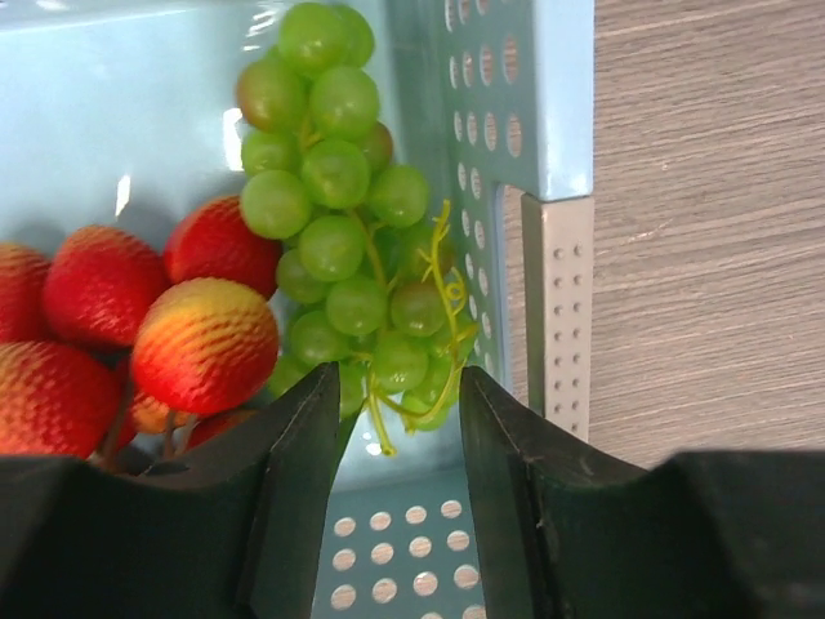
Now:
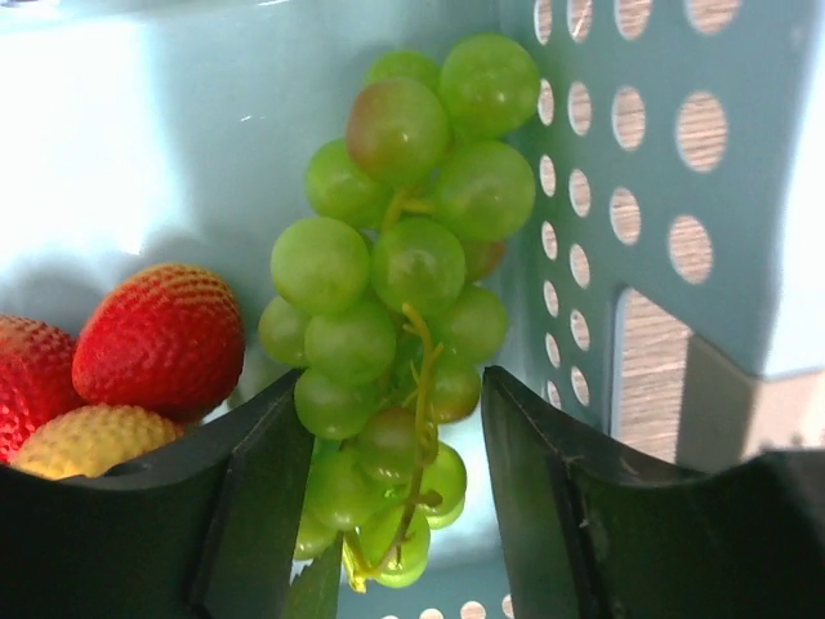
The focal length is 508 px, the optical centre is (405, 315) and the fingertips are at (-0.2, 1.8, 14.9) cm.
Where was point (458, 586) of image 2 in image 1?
[438, 489]
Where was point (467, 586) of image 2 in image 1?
[446, 489]
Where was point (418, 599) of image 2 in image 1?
[405, 498]
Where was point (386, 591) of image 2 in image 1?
[377, 494]
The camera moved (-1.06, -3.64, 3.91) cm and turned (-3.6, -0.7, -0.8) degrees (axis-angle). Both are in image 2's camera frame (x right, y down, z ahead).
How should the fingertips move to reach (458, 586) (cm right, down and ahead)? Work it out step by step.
Same point in image 1: (438, 489)
Lens distortion: small
Corrected for the turn = (438, 489) rotated by (3.6, 0.7, 0.8) degrees = (441, 455)
Shift in y = 455 - 586 = -131 px
Pixels from centre = 455 - 315 = 140 px
Depth = (focal length · move down - pixels from centre · move ahead) / shift = (508 · (-3.64) - 140 · 3.91) / (-131) = (-1849.12 - 547.4) / (-131) = -2396.52 / (-131) = 18.3 cm
Right of the camera = (x - centre x) · depth / focal length = (458 - 405) · 18.3 / 508 = 1.9 cm
Down from the camera = (y - centre y) · depth / focal length = (586 - 315) · 18.3 / 508 = 9.8 cm
Offset = (right, down, depth) - fingertips = (1.9, 9.8, 18.3) - (-0.2, 1.8, 14.9) = (2.1, 8.0, 3.4) cm
Between the fingers? no
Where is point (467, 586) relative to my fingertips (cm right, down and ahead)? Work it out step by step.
Same point in image 1: (446, 489)
Lens distortion: small
Corrected for the turn = (446, 489) rotated by (3.6, 0.7, 0.8) degrees = (449, 455)
Shift in y = 455 - 586 = -131 px
Pixels from centre = 455 - 315 = 140 px
Depth = (focal length · move down - pixels from centre · move ahead) / shift = (508 · (-3.64) - 140 · 3.91) / (-131) = (-1849.12 - 547.4) / (-131) = -2396.52 / (-131) = 18.3 cm
Right of the camera = (x - centre x) · depth / focal length = (467 - 405) · 18.3 / 508 = 2.2 cm
Down from the camera = (y - centre y) · depth / focal length = (586 - 315) · 18.3 / 508 = 9.8 cm
Offset = (right, down, depth) - fingertips = (2.2, 9.8, 18.3) - (-0.2, 1.8, 14.9) = (2.4, 8.0, 3.4) cm
Between the fingers? no
